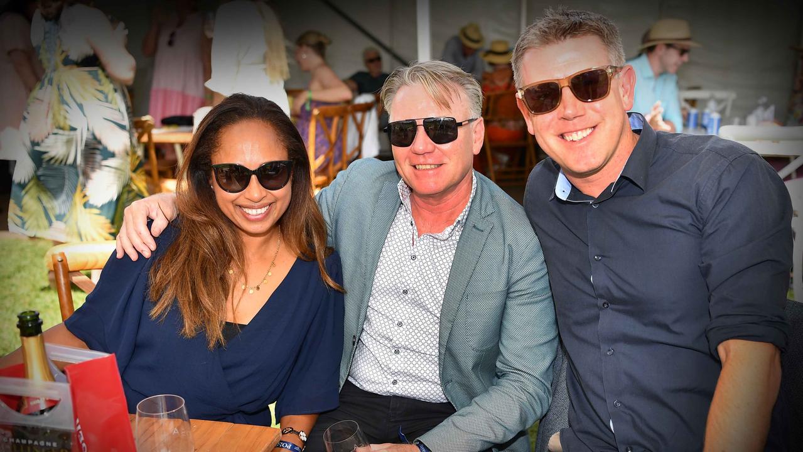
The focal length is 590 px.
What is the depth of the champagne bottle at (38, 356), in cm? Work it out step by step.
Opposite edges: (34, 310), (38, 414)
Actual span ≈ 21.0 cm
Span in the image = √((38 − 34)² + (414 − 310)²) = 104 px
Distance = focal length × actual span / span in the image = 590 × 21.0 / 104 = 119.1 cm
